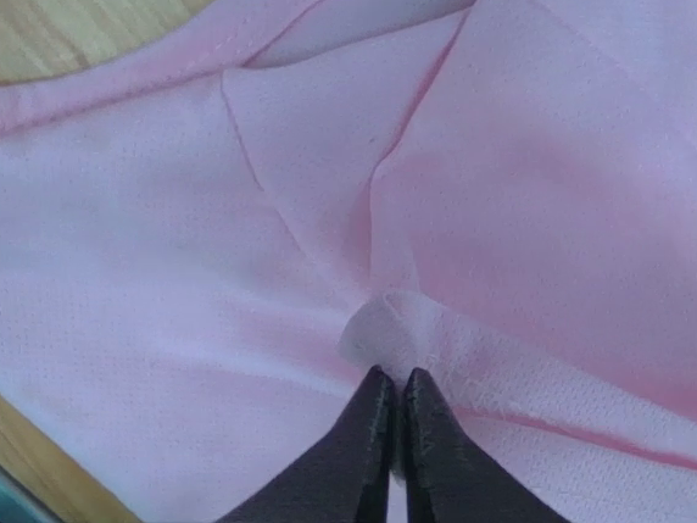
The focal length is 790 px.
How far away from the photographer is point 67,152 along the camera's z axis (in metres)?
0.173

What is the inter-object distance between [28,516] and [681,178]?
0.185m

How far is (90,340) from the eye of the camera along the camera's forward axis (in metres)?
0.192

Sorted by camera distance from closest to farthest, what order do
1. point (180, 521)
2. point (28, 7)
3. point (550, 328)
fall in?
1. point (28, 7)
2. point (550, 328)
3. point (180, 521)

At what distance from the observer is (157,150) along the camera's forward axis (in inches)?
6.89

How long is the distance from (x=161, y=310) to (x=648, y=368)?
122 millimetres

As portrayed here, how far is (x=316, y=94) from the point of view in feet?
0.577

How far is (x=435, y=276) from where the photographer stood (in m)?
0.187

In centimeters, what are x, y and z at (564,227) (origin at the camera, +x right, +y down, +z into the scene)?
(5.2, -0.8, 18.6)

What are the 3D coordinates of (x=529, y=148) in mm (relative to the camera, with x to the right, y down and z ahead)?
(42, -26, 181)

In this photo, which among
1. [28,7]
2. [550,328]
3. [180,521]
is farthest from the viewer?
[180,521]

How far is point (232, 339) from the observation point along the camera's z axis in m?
0.192

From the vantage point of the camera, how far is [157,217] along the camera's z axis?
18.0cm

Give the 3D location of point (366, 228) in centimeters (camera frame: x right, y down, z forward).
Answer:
(0.4, -0.7, 18.4)

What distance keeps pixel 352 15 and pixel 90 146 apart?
6.3cm

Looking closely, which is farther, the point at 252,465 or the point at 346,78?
the point at 252,465

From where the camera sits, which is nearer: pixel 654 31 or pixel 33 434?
pixel 654 31

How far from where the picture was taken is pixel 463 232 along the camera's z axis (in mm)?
185

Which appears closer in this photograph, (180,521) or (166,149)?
(166,149)

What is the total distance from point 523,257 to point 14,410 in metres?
0.131

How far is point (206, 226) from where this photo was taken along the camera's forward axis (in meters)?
0.182

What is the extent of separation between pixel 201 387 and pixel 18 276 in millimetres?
49

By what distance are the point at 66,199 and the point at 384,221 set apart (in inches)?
2.76
